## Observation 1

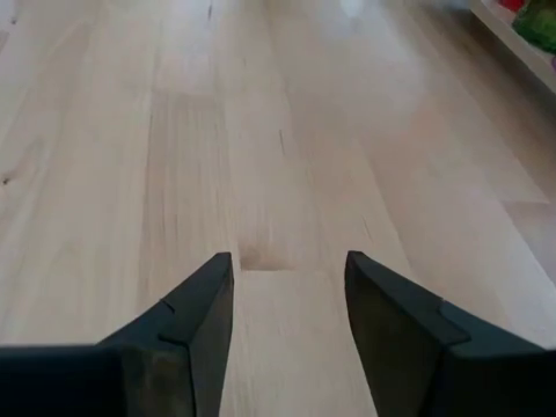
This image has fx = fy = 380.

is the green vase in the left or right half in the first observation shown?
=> right
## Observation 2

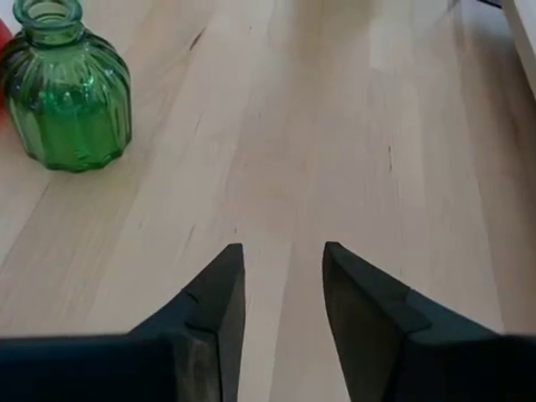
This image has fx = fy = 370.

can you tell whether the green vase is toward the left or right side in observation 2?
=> left
